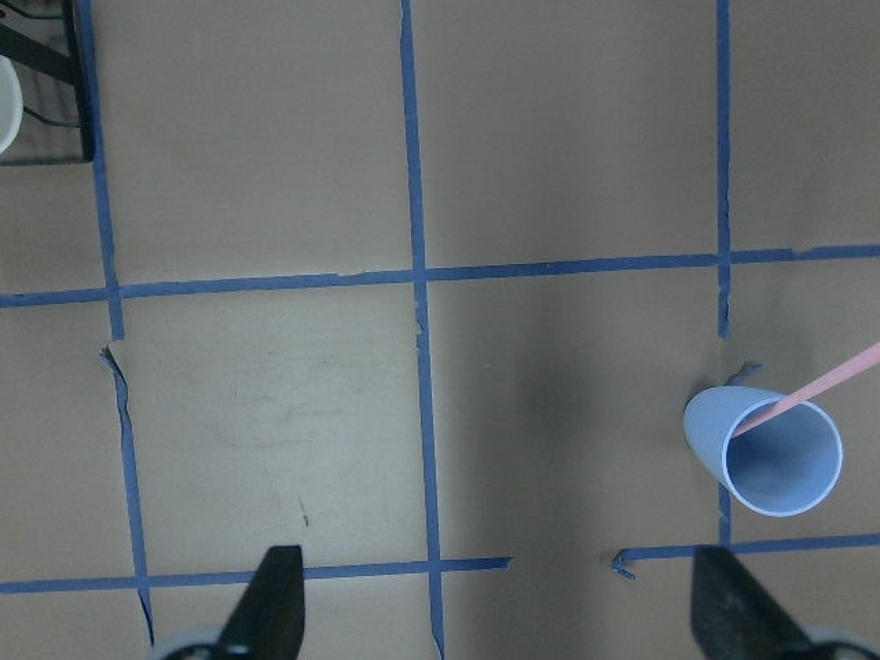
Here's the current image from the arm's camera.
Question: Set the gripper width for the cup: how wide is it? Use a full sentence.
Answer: Width-wise, the cup comes in at 78mm.

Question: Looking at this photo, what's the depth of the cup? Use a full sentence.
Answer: In this image, the depth of the cup is roughly 479mm.

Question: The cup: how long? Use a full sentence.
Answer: A ruler laid along the cup would read about 110mm.

